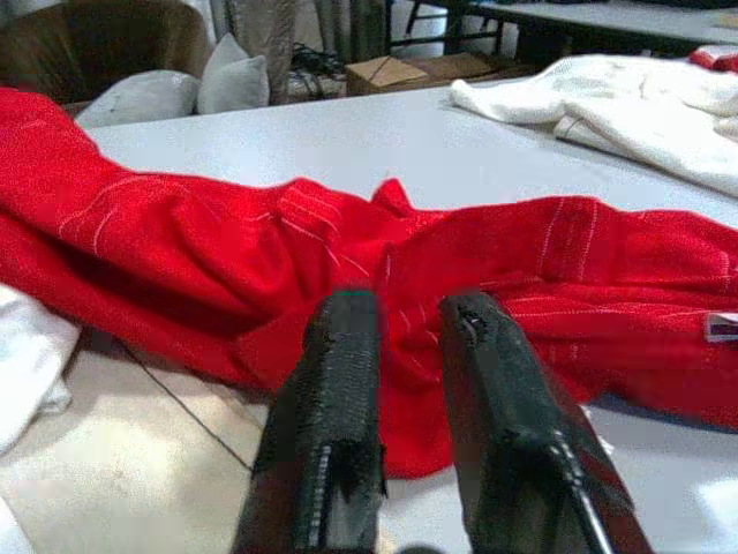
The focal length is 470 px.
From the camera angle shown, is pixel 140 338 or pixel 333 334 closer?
pixel 333 334

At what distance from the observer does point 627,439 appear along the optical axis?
0.539 feet

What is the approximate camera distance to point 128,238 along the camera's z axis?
6.29 inches

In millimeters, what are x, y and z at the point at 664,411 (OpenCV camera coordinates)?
(108, 49, 172)

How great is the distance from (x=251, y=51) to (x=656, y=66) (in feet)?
3.07

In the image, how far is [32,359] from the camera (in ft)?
0.54

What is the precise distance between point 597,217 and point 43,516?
0.20 meters

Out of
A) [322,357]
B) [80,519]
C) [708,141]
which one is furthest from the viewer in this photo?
[708,141]

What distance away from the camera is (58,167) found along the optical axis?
18.1 cm

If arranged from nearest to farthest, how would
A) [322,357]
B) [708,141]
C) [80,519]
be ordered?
[322,357], [80,519], [708,141]

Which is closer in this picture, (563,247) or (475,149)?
(563,247)

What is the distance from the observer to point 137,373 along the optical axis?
19.2cm

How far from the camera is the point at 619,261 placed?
0.569 feet

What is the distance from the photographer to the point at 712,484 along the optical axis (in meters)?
0.15

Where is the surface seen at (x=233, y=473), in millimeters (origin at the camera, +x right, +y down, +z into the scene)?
(-46, 65, 156)

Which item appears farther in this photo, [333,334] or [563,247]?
[563,247]

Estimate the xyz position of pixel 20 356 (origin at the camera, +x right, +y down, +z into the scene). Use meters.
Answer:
(-0.123, 0.027, 0.163)

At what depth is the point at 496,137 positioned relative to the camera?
0.42 meters

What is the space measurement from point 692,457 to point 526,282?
8.0 centimetres

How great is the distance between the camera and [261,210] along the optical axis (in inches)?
7.25

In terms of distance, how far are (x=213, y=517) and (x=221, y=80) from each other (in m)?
1.06

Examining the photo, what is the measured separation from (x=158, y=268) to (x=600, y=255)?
0.16m

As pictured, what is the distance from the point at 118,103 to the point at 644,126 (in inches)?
39.56
